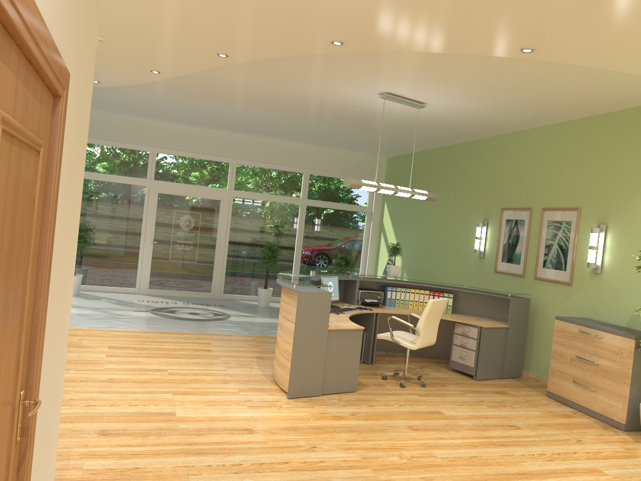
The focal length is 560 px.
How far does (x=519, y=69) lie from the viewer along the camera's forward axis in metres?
5.55

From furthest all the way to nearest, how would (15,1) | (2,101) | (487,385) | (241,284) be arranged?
(241,284) → (487,385) → (2,101) → (15,1)

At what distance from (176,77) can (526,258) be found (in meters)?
5.46

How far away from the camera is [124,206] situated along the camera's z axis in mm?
11170

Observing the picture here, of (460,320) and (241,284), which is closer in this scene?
(460,320)

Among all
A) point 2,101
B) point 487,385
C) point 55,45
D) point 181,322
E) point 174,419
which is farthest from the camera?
point 181,322

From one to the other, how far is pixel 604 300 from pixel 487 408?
79.9 inches

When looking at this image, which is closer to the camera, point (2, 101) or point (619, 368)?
point (2, 101)

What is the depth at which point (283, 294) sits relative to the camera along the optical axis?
6.04 m

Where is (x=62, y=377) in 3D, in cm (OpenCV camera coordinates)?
(-126, 67, 271)

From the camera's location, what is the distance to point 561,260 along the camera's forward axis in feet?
23.9

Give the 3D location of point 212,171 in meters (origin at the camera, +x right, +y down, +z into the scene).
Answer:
(-2.27, -1.46, 11.68)

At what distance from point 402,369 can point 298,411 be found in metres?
2.45

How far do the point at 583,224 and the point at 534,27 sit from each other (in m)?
3.65

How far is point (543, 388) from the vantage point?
704cm

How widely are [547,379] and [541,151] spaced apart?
3.14 meters

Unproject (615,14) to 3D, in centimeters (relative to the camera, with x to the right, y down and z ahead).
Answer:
(199, -152, 374)

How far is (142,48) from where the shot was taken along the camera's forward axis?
5.68 meters

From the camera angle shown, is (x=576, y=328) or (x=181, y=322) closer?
(x=576, y=328)

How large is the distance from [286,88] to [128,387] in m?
4.20

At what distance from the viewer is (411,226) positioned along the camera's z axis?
37.2 ft

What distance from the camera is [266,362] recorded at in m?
6.84

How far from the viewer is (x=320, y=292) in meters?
5.60
